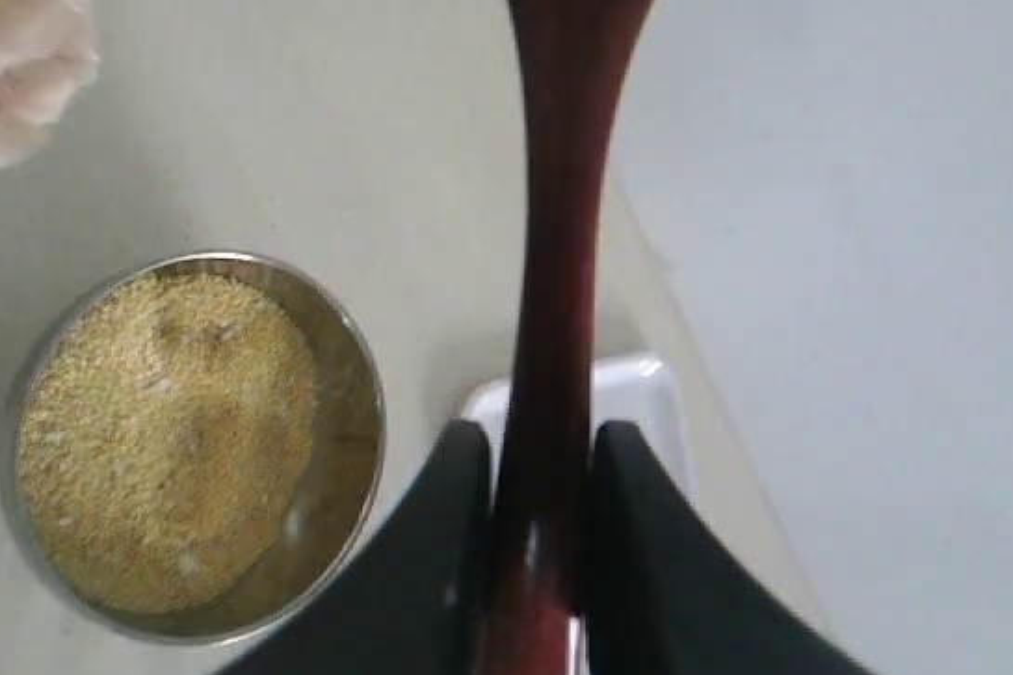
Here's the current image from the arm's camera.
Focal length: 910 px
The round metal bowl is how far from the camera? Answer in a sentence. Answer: It's about 0.372 meters away.
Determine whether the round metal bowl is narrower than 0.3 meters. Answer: yes
